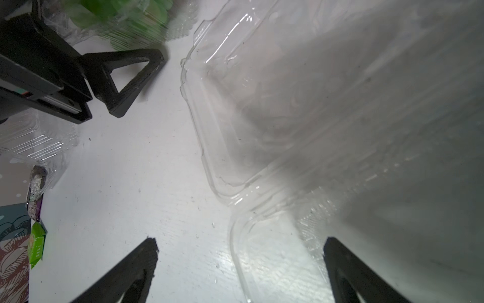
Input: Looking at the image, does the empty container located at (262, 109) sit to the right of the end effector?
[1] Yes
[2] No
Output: [1]
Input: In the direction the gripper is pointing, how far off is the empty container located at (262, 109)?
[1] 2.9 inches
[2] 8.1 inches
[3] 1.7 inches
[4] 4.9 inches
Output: [1]
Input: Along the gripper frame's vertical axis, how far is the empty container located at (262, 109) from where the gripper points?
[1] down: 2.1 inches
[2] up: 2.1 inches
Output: [2]
